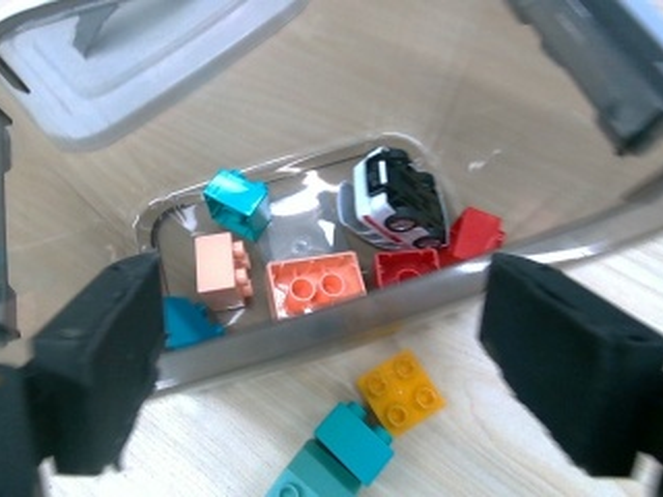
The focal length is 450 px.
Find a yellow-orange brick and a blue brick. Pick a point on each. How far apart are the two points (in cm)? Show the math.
Yellow-orange brick: pixel (398, 388), depth: about 21.6 cm
Blue brick: pixel (355, 442), depth: about 19.7 cm
Offset across the image: about 3.0 cm
Depth offset = 21.6 - 19.7 = 1.9 cm
Straight-line distance = sqrt(offset across the image^2 + depth offset^2) = sqrt(3.0^2 + 1.9^2) = 3.6 cm
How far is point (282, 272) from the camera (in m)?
0.236
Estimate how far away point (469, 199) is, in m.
0.267
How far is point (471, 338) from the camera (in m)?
0.243
